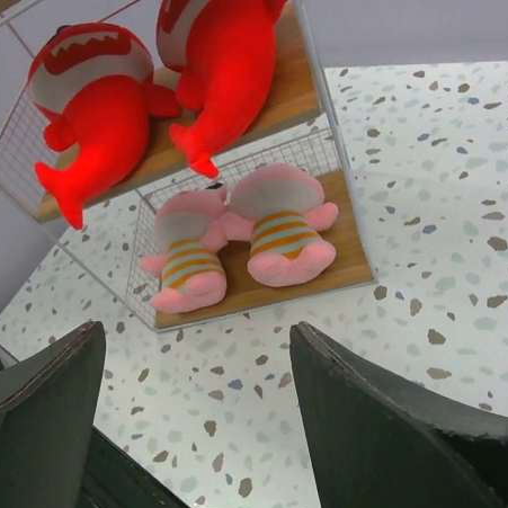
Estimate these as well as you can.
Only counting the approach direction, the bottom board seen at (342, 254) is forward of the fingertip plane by 28cm.
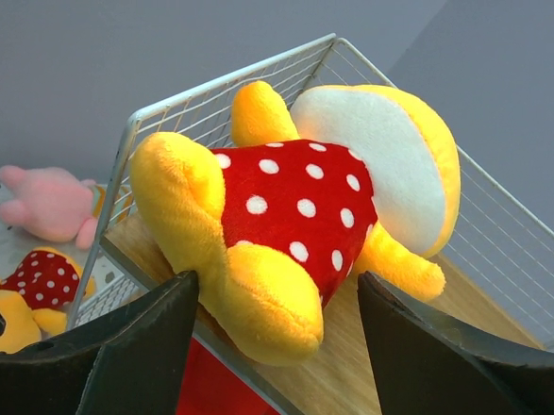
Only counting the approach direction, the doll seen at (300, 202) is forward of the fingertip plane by 2cm.
